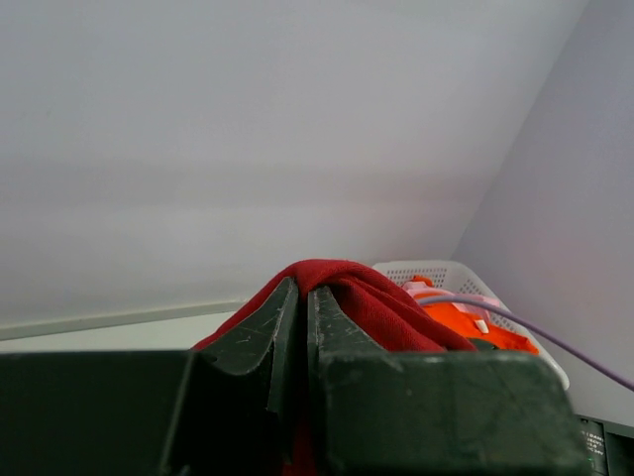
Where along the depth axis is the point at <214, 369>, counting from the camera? Its depth is about 1.6in.
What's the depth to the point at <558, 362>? Estimated at 30.8in.
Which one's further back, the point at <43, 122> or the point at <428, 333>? The farther one is the point at <43, 122>.
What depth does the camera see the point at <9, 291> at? I'd estimate 23.5in.
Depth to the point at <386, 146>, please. The point at <386, 146> sits about 28.4in away.
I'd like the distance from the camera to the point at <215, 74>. It's roughly 20.9in from the lens.
